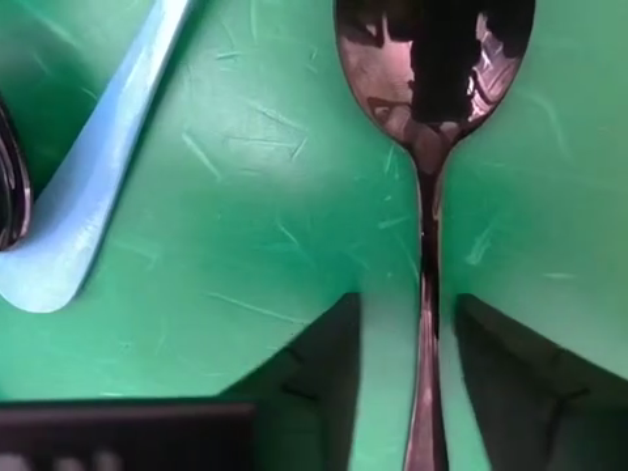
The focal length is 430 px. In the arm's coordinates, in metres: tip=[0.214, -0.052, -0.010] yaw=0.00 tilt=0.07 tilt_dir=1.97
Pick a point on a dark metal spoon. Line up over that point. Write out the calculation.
Dark metal spoon: pixel (431, 157)
Spot straight below the gripper: (409, 313)
Offset right in the image ≈ 0.004 m
Offset up in the image ≈ 0.040 m
Image right, in the arm's axes = (cos(yaw), sin(yaw)) = (cos(0.00), sin(0.00)) = (1.000, 0.000)
Image up, in the arm's axes = (-sin(yaw), cos(yaw)) = (0.000, 1.000)
Move = offset right · image right + offset up · image up = 0.004 · (1.000, 0.000) + 0.040 · (0.000, 1.000) = (0.004, 0.040) m
New position = tip + move = (0.214, -0.052) + (0.004, 0.040) = (0.218, -0.012) m
Distance to move = √(0.004² + 0.040²) = 0.040 m
Lined up to begin with (within 0.02 m)? 0.040 ≥ 0.02, so no
